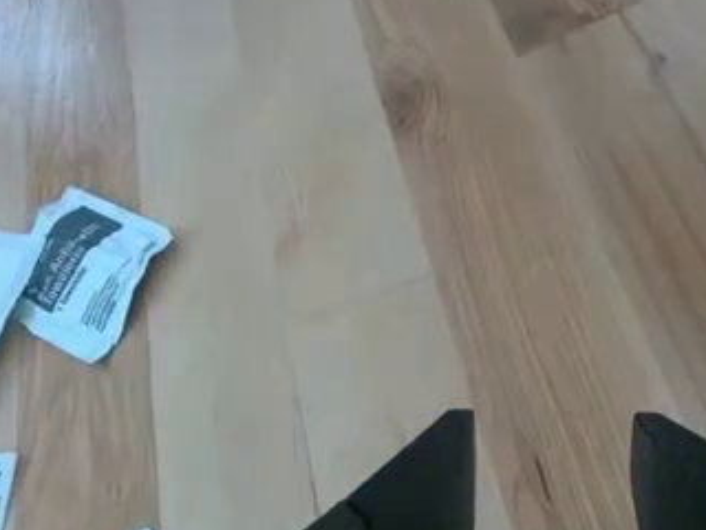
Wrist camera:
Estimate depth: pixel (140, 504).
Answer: 19.6 cm.
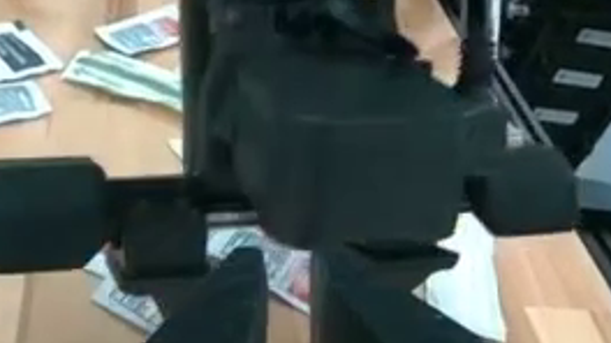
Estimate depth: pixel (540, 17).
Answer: 64.6 cm.
